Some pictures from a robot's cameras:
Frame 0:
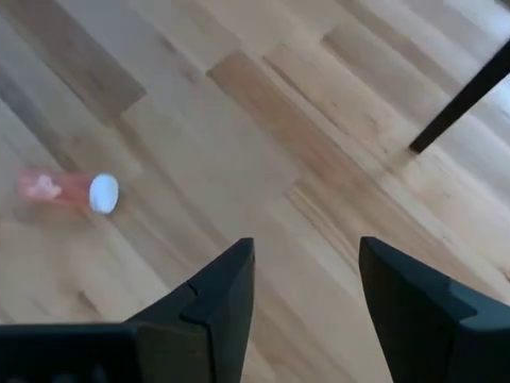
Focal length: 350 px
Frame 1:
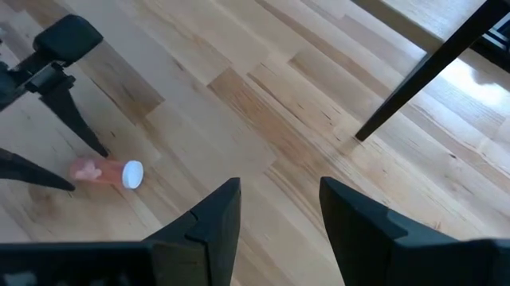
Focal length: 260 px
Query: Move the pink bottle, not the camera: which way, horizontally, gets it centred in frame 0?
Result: Right
